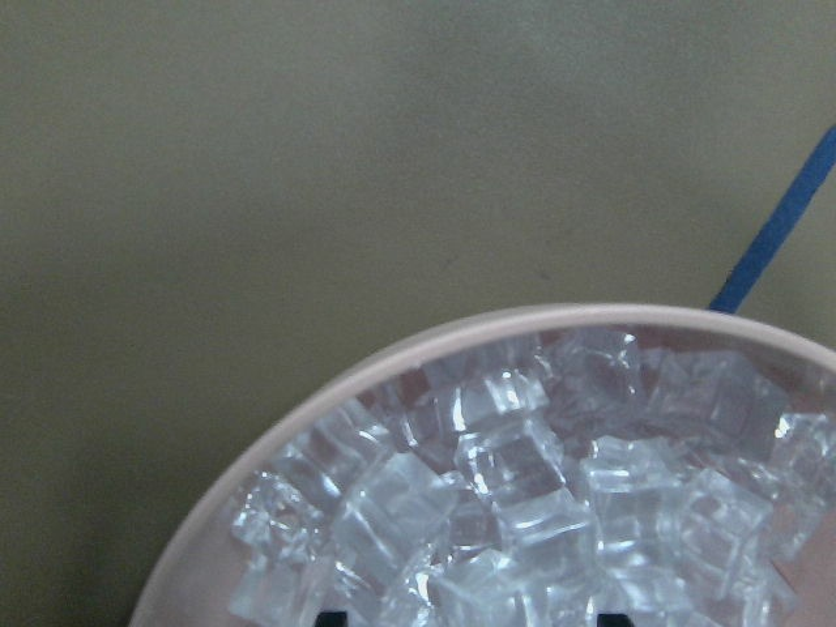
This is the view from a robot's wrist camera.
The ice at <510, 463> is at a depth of 6.8 inches.
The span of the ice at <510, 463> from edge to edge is 1.1 inches.
